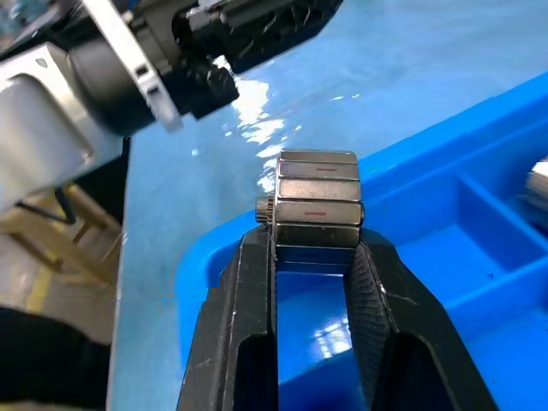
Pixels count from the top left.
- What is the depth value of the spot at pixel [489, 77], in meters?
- Roughly 0.249 m from the viewpoint.
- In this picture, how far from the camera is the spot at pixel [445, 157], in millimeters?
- That's 131 mm.
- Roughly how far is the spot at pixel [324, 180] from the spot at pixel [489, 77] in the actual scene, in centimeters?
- Somewhere around 23.2 cm.
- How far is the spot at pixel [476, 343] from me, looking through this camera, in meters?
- Estimated at 0.127 m.
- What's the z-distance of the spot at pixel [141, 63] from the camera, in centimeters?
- Roughly 13.8 cm.
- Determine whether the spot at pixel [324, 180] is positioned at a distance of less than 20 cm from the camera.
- Yes
